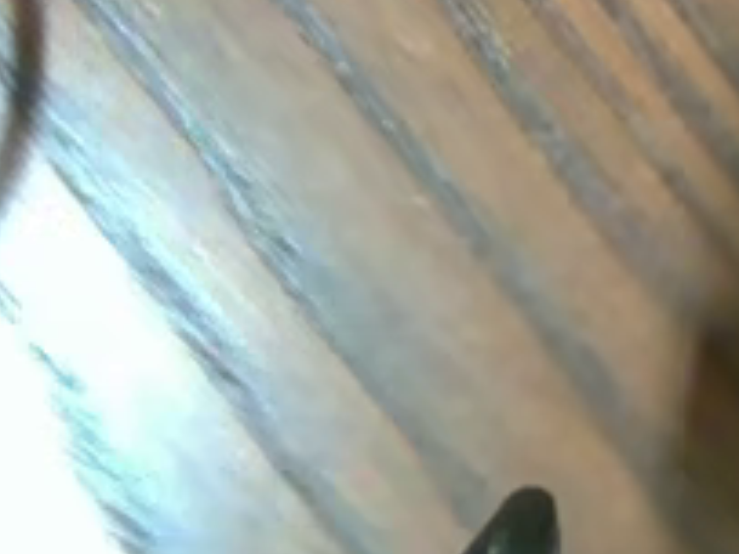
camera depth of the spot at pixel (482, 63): 0.121 m.
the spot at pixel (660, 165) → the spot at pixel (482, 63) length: 0.021 m.
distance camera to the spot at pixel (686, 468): 0.125 m.
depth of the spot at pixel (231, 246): 0.128 m.
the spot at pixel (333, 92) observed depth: 0.124 m.
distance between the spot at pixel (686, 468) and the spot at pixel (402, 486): 0.030 m.
